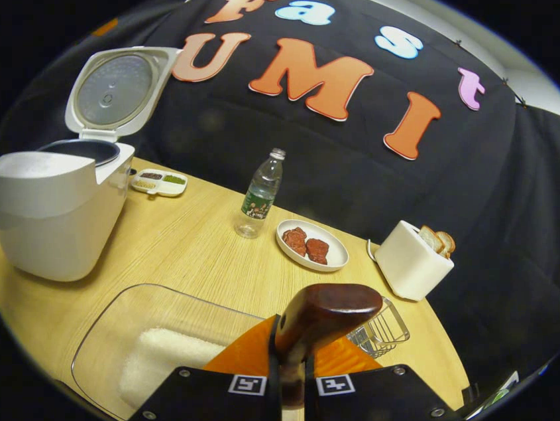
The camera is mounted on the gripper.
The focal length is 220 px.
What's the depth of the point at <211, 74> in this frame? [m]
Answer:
0.608 metres
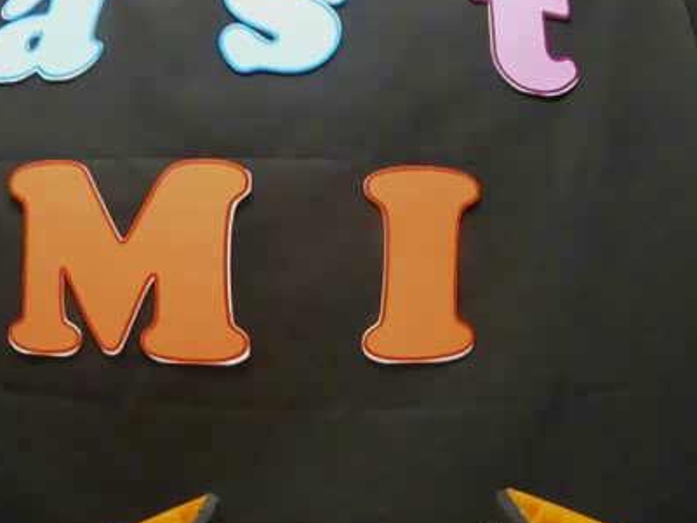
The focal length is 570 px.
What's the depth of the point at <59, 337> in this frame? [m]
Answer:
0.720 metres
